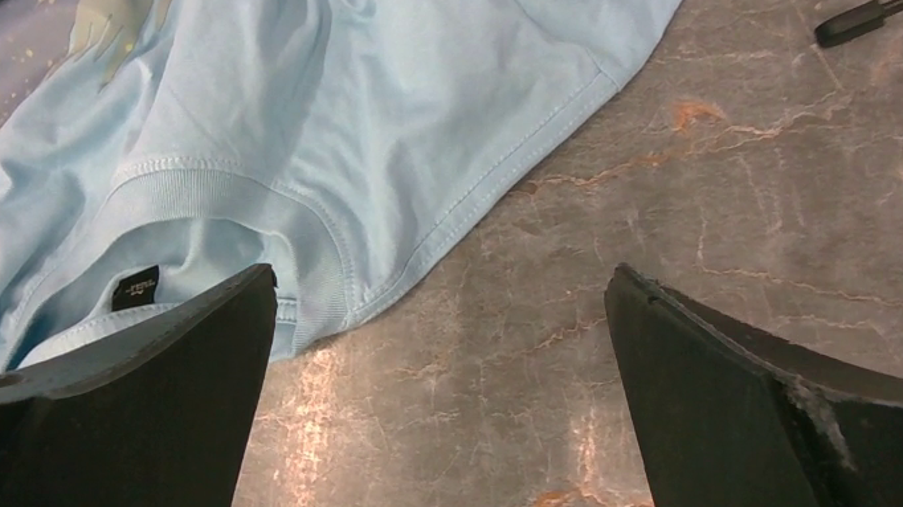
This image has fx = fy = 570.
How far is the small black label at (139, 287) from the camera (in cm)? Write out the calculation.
Actual size ≈ 1.6 cm
Edges: (113, 293), (156, 284)
Apparent size = √((156 - 113)² + (293 - 284)²) = 44 px
Depth = focal length × actual size / apparent size = 570 × 1.6 / 44 = 20.7 cm
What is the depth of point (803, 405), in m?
0.067
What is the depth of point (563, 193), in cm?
23.1
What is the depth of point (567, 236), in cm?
22.9
